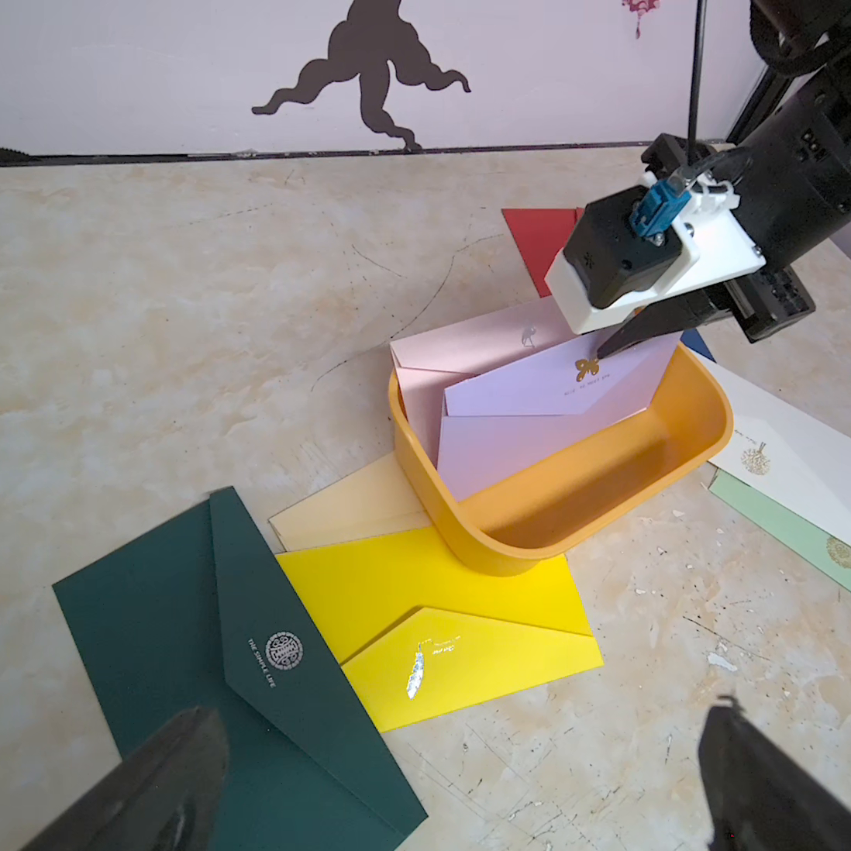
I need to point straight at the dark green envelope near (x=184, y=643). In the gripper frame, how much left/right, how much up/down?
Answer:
15.2 centimetres to the left, then 14.0 centimetres down
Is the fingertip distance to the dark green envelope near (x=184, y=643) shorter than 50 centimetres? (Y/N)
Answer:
Y
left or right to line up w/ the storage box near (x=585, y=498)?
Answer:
right
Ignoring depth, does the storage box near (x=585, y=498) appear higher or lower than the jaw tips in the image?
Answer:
higher
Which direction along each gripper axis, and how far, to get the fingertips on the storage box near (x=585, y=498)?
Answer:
10.4 centimetres to the right, then 12.6 centimetres down, then 27.7 centimetres forward
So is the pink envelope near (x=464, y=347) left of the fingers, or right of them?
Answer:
right
